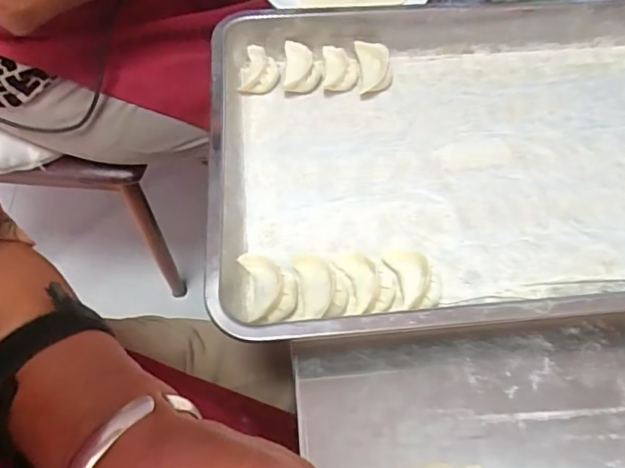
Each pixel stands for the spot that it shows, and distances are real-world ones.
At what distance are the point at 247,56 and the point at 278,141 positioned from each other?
10.7cm

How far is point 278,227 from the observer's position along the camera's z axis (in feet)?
1.446

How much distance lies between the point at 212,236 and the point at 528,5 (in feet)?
1.554

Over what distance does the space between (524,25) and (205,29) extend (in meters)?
0.382

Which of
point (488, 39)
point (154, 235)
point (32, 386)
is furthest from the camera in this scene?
point (154, 235)

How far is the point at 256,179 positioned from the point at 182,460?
1.069ft

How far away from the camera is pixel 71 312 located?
0.234 meters

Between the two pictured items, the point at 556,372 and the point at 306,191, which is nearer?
the point at 556,372

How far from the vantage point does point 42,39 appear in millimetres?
571

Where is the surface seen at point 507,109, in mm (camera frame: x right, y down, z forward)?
(196, -126, 526)

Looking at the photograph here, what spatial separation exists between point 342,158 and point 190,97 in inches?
9.64

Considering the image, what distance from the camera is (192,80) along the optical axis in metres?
0.643

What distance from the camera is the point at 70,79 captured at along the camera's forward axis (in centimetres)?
59.4

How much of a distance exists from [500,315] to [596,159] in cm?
24.1

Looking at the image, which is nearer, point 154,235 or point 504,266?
point 504,266

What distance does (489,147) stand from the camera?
49.3 centimetres

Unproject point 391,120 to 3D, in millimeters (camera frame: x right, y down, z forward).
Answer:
(78, -112, 514)

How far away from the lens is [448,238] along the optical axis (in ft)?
1.439

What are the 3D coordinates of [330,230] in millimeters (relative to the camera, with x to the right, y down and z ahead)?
(16, -3, 440)

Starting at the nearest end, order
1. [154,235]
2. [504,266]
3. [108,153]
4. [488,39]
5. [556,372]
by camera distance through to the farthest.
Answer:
[556,372] → [504,266] → [488,39] → [108,153] → [154,235]

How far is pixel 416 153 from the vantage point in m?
0.491

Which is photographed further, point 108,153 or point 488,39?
point 108,153

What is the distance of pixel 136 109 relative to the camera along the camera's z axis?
24.90 inches
